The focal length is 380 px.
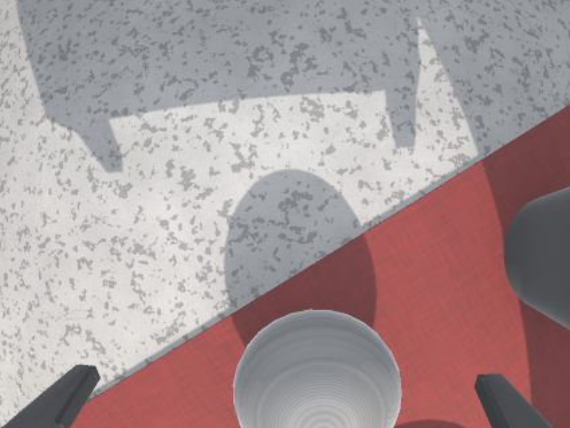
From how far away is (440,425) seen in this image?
143 mm

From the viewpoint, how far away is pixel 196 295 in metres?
0.152

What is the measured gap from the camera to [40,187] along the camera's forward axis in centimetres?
15.7

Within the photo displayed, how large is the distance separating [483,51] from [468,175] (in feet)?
0.209

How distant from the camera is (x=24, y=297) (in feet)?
0.506

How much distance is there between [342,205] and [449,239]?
1.85 inches

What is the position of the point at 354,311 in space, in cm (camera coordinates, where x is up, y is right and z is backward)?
(-3.9, 2.8, -14.7)

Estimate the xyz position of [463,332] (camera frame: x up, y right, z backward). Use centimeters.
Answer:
(-4.9, 7.6, -14.5)

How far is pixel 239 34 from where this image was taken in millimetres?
157

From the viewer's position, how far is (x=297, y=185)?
0.153 metres

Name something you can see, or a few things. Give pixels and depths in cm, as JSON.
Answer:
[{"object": "ball", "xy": [317, 392], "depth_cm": 9.3}]

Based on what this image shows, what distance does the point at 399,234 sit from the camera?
0.148 meters

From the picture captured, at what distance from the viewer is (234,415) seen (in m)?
0.146

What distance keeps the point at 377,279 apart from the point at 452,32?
120 mm
